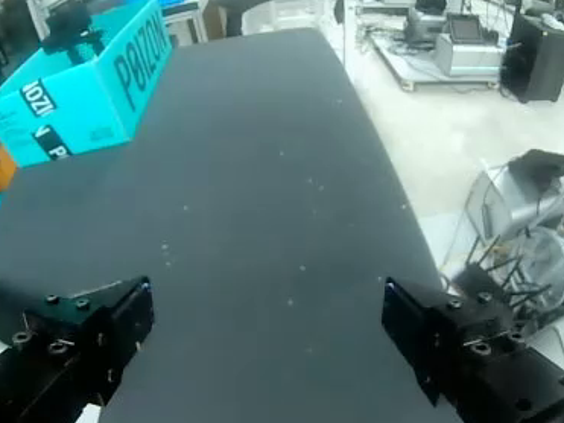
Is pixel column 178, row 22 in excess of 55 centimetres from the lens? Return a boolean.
True
